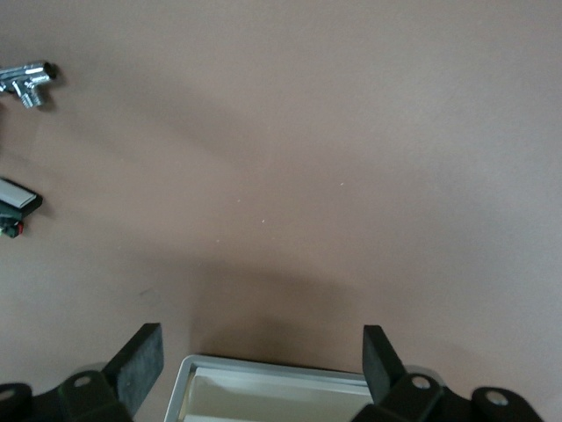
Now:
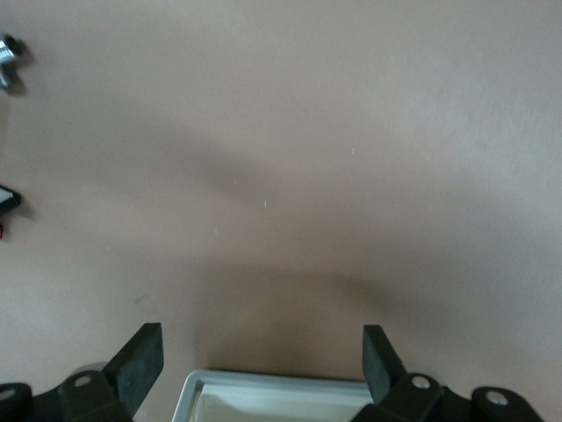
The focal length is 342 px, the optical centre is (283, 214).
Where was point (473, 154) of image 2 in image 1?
[441, 191]
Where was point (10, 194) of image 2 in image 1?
[34, 196]
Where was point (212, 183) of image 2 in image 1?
[218, 199]
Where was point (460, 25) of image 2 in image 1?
[439, 88]
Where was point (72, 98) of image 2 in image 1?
[98, 118]
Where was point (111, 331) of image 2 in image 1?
[117, 318]
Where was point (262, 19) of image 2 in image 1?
[274, 67]
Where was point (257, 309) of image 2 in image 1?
[249, 306]
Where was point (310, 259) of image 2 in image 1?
[298, 268]
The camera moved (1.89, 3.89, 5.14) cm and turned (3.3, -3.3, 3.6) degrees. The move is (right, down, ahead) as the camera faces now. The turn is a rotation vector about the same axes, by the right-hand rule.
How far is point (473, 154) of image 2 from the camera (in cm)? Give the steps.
Same point in image 1: (441, 191)
Lens distortion: small
With the camera's turn undone = (441, 191) rotated by (-3.3, 3.3, -3.6) degrees = (464, 200)
Disparity in y = 200 − 154 = 46 px
Pixels from centre = 200 − 214 = -14 px
Depth = (focal length × move down − pixels from centre × move ahead) ÷ disparity = (342 × 3.89 − (-14) × 5.14) ÷ 46 = (1330.38 − (-71.96)) ÷ 46 = 1402.34 ÷ 46 = 30.5 cm
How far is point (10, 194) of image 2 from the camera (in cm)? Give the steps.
Same point in image 1: (34, 196)
Lens distortion: small
With the camera's turn undone = (34, 196) rotated by (-3.3, 3.3, -3.6) degrees = (63, 230)
Disparity in x = 63 − 10 = 53 px
Pixels from centre = 63 − 283 = -220 px
Depth = (focal length × move right − pixels from centre × move ahead) ÷ disparity = (342 × 1.89 − (-220) × 5.14) ÷ 53 = (646.38 − (-1130.8)) ÷ 53 = 1777.18 ÷ 53 = 33.5 cm
